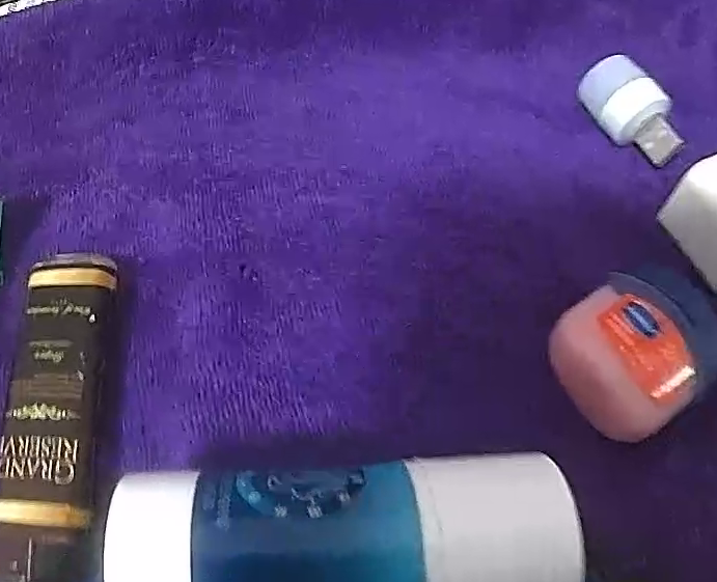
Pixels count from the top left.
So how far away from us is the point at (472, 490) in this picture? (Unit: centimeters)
9.6 cm.
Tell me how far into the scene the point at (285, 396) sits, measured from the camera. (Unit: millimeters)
136 mm.
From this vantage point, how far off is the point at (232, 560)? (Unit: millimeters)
85 mm.
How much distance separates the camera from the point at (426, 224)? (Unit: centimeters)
16.4 cm.
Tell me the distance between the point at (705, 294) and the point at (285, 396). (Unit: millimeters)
116 mm.
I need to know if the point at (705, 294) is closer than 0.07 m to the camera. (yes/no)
No.
